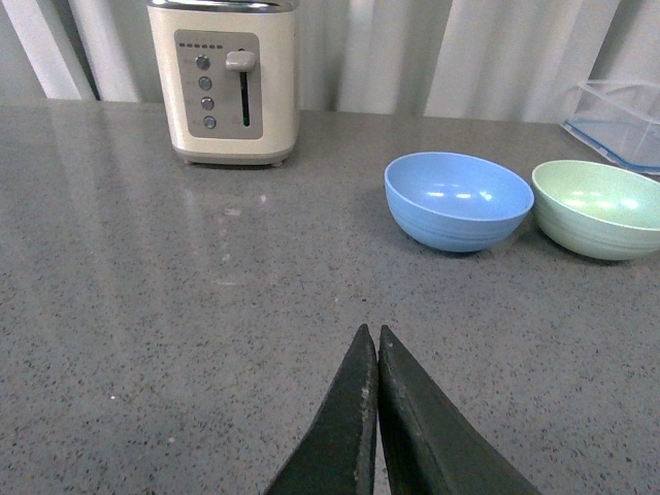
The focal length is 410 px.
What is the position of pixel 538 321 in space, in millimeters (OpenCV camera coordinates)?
(159, 51, 311)

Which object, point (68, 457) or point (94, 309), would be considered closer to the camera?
point (68, 457)

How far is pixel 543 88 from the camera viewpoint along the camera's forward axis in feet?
2.261

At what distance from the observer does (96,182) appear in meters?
0.465

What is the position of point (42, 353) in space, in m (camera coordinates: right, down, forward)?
(-0.186, 0.065, 0.265)

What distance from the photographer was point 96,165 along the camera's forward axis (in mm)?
501

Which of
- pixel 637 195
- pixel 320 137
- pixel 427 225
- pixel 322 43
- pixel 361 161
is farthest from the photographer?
pixel 322 43

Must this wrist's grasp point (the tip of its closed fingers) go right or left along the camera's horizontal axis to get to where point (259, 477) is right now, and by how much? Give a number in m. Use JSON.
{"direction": "left", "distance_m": 0.044}

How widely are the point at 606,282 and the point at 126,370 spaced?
386 millimetres

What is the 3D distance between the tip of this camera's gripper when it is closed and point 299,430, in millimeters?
151

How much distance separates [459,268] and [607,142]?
16.82 inches

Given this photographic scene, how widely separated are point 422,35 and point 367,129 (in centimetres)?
18.1

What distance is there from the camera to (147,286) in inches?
12.72

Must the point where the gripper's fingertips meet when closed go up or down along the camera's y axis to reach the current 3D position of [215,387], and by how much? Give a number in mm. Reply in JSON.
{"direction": "down", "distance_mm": 60}

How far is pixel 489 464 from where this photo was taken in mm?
60

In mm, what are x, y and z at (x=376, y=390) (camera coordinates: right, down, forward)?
(10, 28, 83)

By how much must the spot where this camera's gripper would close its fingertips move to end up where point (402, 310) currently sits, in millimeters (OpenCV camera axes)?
(46, 22, 211)

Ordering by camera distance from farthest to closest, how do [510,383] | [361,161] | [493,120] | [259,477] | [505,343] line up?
[493,120] → [361,161] → [505,343] → [510,383] → [259,477]

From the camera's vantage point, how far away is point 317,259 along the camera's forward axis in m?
0.362

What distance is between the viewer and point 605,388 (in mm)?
263

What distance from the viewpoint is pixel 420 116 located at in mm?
723

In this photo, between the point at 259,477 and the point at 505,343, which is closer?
the point at 259,477

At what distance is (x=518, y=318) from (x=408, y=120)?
0.480 meters

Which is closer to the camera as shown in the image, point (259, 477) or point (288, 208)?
point (259, 477)

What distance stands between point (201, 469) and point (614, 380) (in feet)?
0.858

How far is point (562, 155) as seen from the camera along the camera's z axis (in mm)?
605

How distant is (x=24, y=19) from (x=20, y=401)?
66.0 cm
